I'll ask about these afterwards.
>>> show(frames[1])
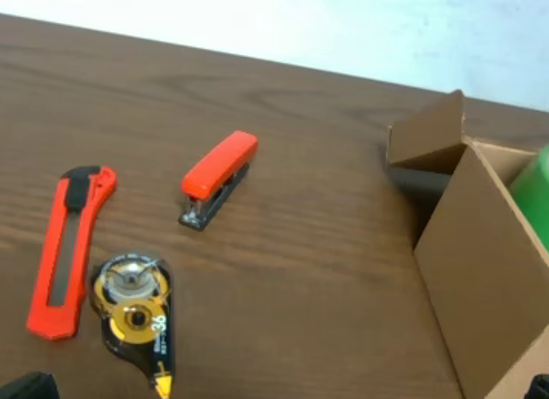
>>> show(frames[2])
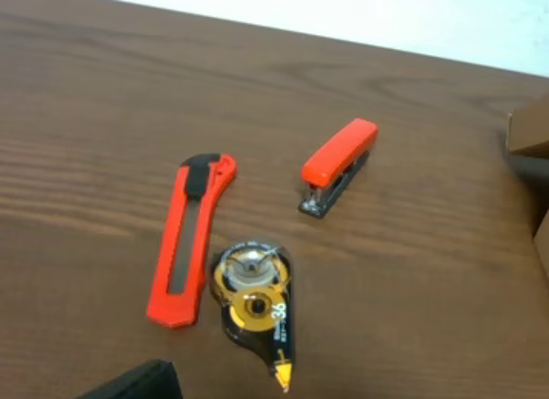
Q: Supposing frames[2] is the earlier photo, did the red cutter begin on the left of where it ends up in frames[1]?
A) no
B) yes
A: A) no
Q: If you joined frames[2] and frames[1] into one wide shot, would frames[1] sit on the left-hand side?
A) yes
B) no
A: B) no
